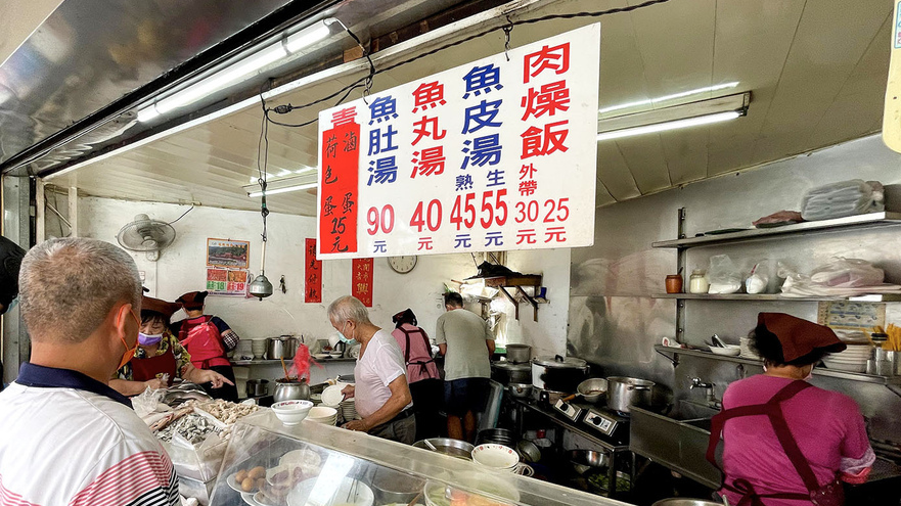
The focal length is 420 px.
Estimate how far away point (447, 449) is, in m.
2.508
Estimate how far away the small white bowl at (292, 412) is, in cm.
216.3
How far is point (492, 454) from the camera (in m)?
2.084
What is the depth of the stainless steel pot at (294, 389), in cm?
422.3
